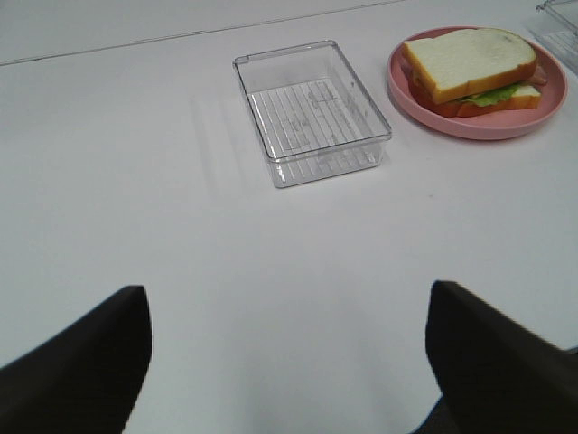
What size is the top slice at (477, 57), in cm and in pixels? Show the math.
Physical size ~ 14.1 cm
Edges: (416, 74), (527, 44)
Size in pixels = sqrt((527 - 416)**2 + (74 - 44)**2) = 115 px
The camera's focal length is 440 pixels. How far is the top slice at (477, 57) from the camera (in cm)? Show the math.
Depth = focal length * physical size / size in pixels = 440 * 14.1 / 115 = 53.9 cm
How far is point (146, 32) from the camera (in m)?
0.689
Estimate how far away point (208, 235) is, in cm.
43.7
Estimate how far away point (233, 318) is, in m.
0.379
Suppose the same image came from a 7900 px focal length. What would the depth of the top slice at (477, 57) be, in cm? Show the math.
Depth = focal length * physical size / size in pixels = 7900 * 14.1 / 115 = 968.6 cm
